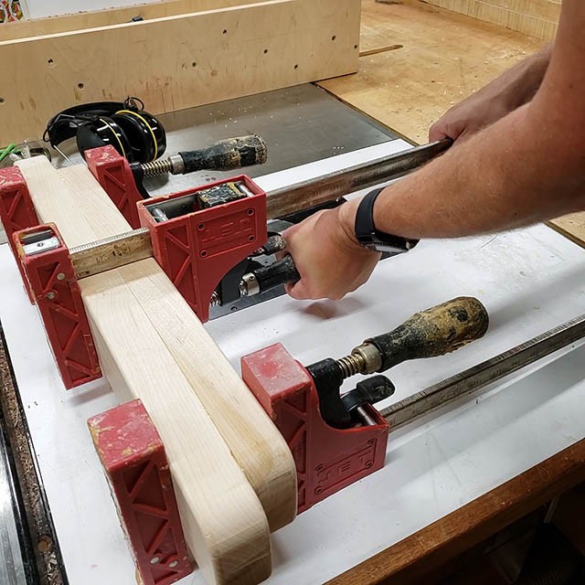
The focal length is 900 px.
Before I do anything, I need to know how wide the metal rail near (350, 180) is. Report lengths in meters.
About 0.027 m, judging by the image.
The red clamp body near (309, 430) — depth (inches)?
31.5 in from the camera.
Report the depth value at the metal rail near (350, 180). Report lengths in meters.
Somewhere near 1.064 m.
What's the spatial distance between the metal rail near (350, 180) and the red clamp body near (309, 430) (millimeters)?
My estimate is 371 mm.
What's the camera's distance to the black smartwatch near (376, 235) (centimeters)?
Around 93.2 cm.
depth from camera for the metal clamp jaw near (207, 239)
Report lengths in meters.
Roughly 0.944 m from the viewpoint.
